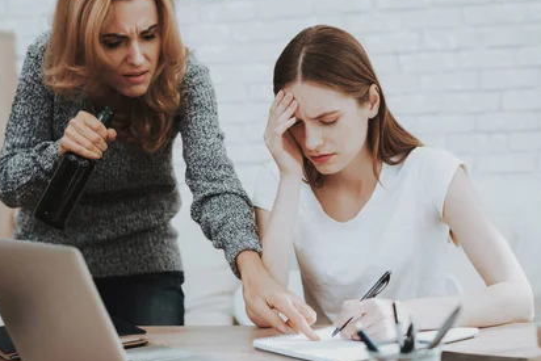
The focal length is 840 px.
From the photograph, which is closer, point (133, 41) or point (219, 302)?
point (133, 41)

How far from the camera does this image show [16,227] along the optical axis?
1968mm

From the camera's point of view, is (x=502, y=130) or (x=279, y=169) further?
(x=502, y=130)

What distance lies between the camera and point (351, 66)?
1.73 metres

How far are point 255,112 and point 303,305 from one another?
1884 mm

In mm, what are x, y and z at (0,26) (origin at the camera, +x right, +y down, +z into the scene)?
(-1068, -608, 3350)

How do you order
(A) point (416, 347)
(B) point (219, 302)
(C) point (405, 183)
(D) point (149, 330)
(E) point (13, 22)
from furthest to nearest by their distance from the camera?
(E) point (13, 22), (B) point (219, 302), (C) point (405, 183), (D) point (149, 330), (A) point (416, 347)

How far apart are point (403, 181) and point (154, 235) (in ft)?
1.98

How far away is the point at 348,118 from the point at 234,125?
1518mm

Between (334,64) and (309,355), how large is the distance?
717 millimetres

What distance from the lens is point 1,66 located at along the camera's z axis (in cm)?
324

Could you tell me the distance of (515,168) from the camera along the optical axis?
301 cm

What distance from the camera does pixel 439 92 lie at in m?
3.05

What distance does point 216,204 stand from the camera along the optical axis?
1.64 metres

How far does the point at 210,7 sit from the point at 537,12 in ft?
3.92

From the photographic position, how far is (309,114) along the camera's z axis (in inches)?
67.5

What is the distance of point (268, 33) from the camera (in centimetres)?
317

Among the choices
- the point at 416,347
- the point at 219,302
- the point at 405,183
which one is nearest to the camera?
the point at 416,347

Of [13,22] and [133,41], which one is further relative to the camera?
[13,22]

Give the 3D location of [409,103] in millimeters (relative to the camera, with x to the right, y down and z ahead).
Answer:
(505, -283, 3073)

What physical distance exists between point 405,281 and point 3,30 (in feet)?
7.20

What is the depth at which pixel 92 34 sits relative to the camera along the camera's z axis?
64.7 inches

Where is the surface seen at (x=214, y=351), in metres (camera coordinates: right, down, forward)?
(-0.09, 0.26, 1.30)
